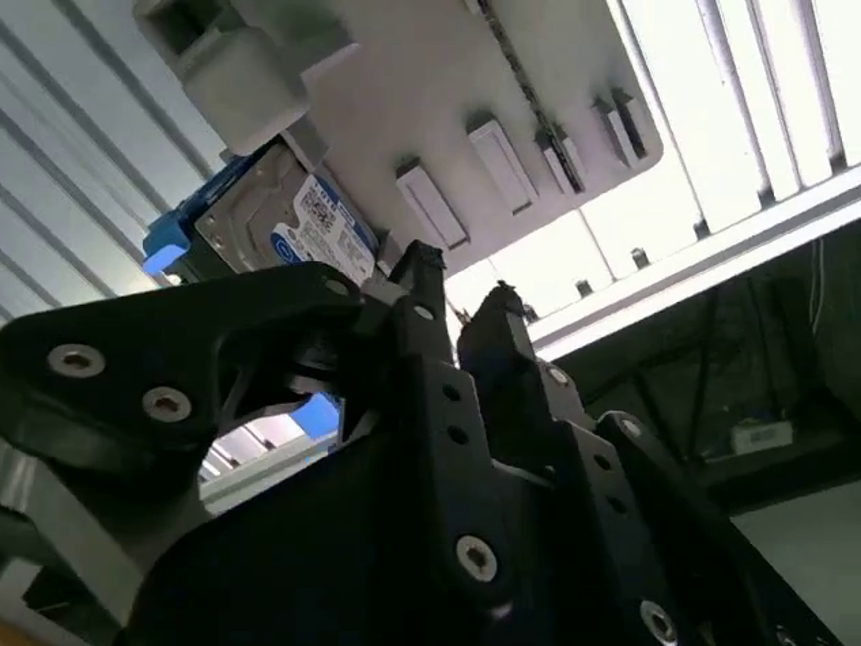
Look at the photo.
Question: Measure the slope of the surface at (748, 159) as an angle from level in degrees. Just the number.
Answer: 0

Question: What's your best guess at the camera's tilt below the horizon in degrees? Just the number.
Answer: 58

